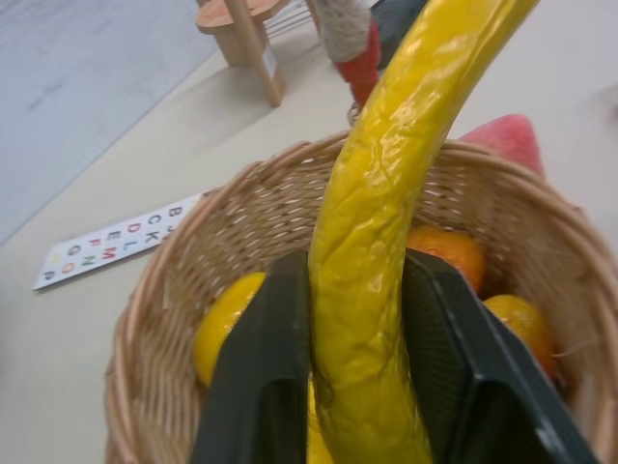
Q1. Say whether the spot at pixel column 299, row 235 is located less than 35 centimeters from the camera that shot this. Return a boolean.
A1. True

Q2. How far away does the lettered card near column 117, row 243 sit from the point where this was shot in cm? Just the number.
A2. 41.9

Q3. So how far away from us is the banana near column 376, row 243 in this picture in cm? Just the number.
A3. 7.4

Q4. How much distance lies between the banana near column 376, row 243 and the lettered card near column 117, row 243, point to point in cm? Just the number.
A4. 41.2

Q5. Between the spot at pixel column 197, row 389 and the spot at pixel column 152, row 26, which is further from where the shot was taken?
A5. spot at pixel column 152, row 26

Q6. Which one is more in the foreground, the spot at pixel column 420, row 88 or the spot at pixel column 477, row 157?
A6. spot at pixel column 420, row 88

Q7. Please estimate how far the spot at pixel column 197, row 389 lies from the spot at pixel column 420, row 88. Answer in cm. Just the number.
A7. 20.0

